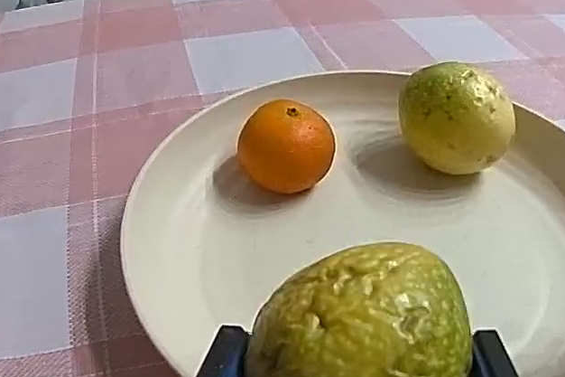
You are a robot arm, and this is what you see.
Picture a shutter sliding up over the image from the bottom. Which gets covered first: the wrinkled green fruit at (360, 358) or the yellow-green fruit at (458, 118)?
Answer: the wrinkled green fruit
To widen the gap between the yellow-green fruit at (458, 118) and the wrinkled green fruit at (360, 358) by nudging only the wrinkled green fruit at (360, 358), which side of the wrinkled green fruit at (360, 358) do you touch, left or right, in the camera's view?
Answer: right
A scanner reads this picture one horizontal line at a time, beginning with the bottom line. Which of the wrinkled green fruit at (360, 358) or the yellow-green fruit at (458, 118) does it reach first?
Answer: the wrinkled green fruit
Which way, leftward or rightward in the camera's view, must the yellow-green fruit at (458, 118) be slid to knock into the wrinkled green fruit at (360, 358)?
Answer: leftward
